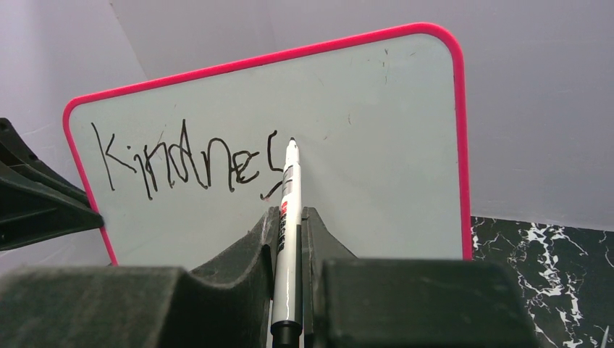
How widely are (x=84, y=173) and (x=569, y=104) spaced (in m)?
0.62

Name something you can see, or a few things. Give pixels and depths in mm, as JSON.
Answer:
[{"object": "marker", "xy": [290, 181], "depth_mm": 163}]

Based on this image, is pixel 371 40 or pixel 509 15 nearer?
pixel 371 40

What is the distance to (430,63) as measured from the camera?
0.582 ft

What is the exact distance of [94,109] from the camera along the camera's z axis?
0.798ft

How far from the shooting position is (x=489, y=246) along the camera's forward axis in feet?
1.78

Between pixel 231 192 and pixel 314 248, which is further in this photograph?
pixel 231 192

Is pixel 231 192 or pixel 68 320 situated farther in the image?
pixel 231 192

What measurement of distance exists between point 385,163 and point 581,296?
1.478ft

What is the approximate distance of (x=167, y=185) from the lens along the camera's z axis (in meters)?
0.24

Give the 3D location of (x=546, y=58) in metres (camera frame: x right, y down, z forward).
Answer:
(0.346, -0.171, 0.449)

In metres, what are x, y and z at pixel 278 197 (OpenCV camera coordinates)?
(-0.021, 0.015, 0.227)

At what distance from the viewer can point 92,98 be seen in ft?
0.79

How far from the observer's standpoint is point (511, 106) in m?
0.50

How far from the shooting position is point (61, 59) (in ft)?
2.16

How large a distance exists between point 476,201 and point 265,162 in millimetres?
524

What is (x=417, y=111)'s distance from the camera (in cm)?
18.6

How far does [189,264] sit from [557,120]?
1.831 ft
